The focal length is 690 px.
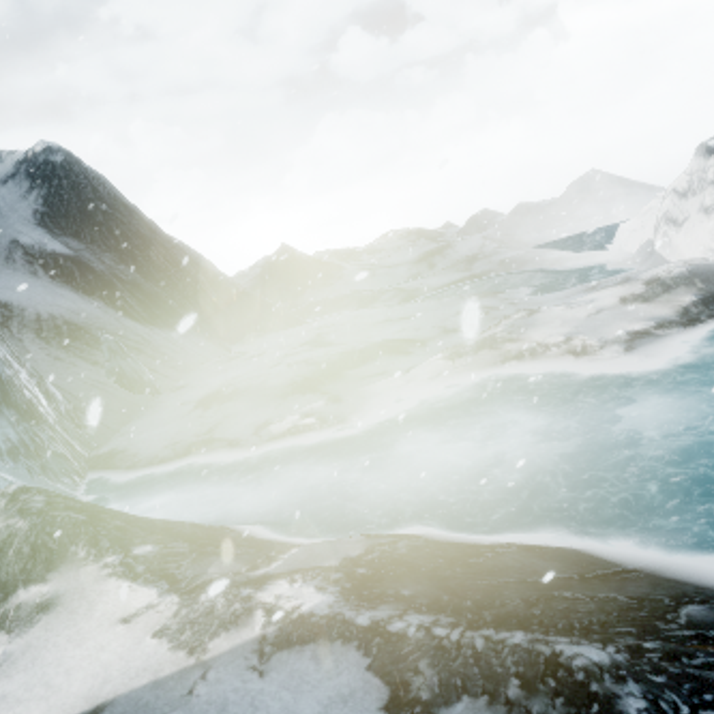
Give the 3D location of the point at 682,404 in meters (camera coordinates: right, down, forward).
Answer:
(4.78, 0.63, 10.60)

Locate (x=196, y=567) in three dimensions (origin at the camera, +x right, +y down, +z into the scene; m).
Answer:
(-1.62, 2.05, 7.05)

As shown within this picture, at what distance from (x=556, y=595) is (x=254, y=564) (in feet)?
9.86

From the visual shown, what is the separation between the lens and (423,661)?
4.35 m

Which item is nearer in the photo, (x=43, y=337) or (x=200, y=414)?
(x=200, y=414)

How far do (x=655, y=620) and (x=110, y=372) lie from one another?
17.6m

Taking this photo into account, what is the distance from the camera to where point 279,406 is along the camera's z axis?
15.1 metres

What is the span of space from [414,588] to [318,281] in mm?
37645

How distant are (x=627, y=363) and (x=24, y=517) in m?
9.84

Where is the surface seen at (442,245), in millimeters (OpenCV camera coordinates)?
(5462, -7397, 44307)

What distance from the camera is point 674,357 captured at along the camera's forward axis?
12240 mm

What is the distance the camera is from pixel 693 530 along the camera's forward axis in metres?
7.15

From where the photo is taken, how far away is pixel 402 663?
14.5 feet

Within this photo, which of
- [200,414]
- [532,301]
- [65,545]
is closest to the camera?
[65,545]

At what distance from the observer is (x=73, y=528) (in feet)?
25.6

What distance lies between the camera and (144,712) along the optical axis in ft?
15.7

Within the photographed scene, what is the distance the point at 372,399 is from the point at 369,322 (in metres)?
10.00

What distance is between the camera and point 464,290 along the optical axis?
3086cm

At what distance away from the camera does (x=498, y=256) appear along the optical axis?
34764mm

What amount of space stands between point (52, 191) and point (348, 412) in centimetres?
1931

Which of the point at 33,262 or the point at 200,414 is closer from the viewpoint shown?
the point at 200,414

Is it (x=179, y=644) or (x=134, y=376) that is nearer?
(x=179, y=644)

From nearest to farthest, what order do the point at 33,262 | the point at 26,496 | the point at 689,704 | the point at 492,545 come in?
the point at 689,704, the point at 492,545, the point at 26,496, the point at 33,262
